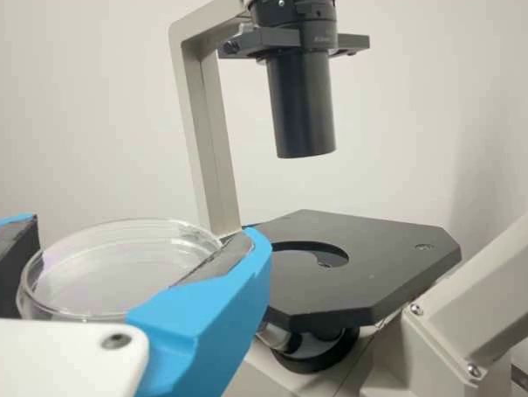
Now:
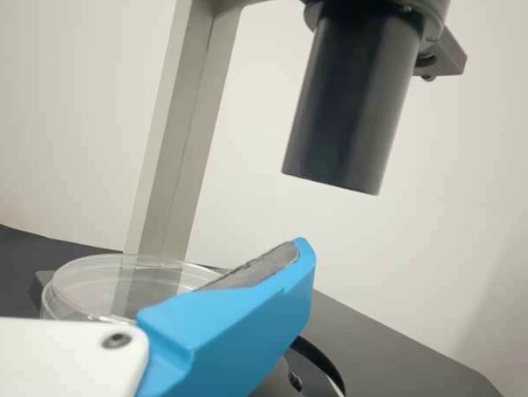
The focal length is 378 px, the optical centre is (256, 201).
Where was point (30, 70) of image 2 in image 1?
[67, 168]
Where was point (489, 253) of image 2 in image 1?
[446, 194]
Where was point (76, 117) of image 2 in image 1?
[115, 193]
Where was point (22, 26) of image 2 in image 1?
[50, 136]
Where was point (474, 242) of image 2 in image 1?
[434, 190]
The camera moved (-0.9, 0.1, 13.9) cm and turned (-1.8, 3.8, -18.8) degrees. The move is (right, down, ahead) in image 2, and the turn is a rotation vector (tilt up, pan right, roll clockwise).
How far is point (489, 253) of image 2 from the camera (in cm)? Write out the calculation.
Match in image 1: (446, 194)
Lens distortion: small
Without the rotation = (446, 194) rotated by (1.8, -3.8, 18.8) degrees = (410, 238)
Shift in x = 410 - 489 = -79 px
Pixels from centre = 410 - 256 = 154 px
Depth = (focal length * move right - pixels from centre * move ahead) / shift = (378 * (-0.9) - 154 * 13.9) / (-79) = (-340.2 - 2140.6) / (-79) = -2480.8 / (-79) = 31.4 cm
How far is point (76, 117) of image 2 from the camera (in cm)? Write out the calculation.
Match in image 1: (115, 193)
Lens distortion: small
Without the rotation = (115, 193) rotated by (1.8, -3.8, 18.8) degrees = (98, 130)
Shift in x = 98 - 76 = 22 px
Pixels from centre = 98 - 256 = -158 px
Depth = (focal length * move right - pixels from centre * move ahead) / shift = (378 * (-0.9) - (-158) * 13.9) / 22 = (-340.2 - (-2196.2)) / 22 = 1856 / 22 = 84.4 cm
